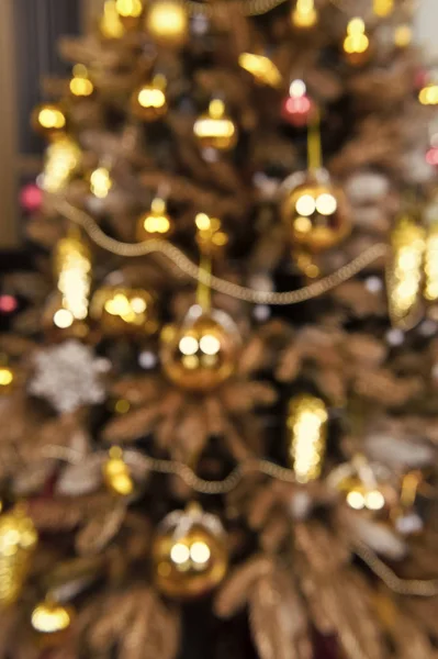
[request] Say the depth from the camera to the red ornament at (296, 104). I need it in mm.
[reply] About 875 mm.
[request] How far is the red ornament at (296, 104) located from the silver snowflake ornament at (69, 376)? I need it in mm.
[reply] About 345 mm.
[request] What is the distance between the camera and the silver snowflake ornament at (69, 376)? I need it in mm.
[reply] About 885 mm.
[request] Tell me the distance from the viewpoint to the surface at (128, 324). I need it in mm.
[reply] About 881 mm.
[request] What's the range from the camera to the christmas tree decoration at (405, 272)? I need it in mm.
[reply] About 920 mm.
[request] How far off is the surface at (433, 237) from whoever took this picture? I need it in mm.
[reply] About 935 mm.
